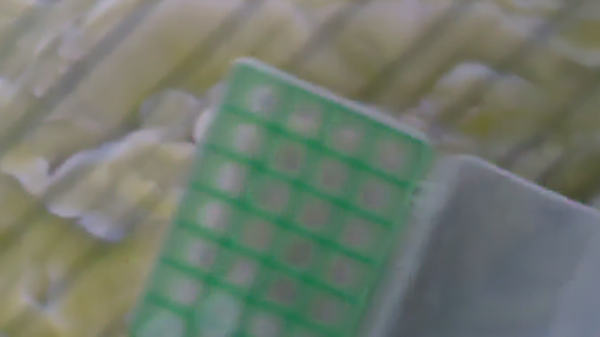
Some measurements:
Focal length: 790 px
Please tell me the depth of point (198, 180) as seen from the camera. (in cm) Roughly is fine. Reply in plain English.
Answer: 32 cm.
Please tell me the depth of point (193, 237) as seen from the camera. (in cm) Roughly is fine. Reply in plain English.
Answer: 32 cm.
Please tell me the depth of point (442, 147) as seen from the camera. (in cm) Roughly is fine. Reply in plain English.
Answer: 45 cm.
Please tell me the depth of point (205, 117) as seen from the camera. (in cm) Roughly is fine. Reply in plain English.
Answer: 45 cm.
Please tell me the depth of point (378, 223) as seen from the camera. (in cm) Roughly is fine. Reply in plain English.
Answer: 31 cm.
Please tell me the depth of point (466, 223) as seen from the camera. (in cm) Roughly is fine. Reply in plain English.
Answer: 45 cm.
Estimate depth: point (583, 127). (in cm) Roughly is fine. Reply in plain English.
Answer: Approximately 44 cm.
